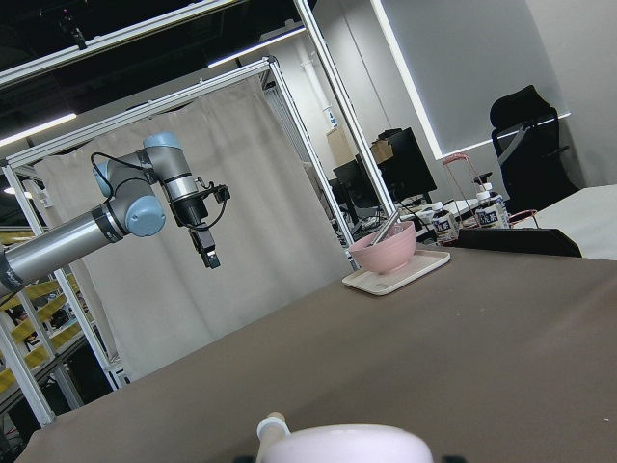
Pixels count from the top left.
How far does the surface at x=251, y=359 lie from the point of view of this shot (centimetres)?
It's 102.0 centimetres away.
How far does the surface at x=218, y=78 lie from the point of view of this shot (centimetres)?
Its depth is about 195.2 centimetres.
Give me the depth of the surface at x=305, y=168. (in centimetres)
I'd estimate 205.7 centimetres.
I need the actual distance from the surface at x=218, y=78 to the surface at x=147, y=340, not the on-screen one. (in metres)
Around 1.155 metres.
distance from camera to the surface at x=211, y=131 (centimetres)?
I'd estimate 196.4 centimetres.
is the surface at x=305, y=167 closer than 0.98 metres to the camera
No.
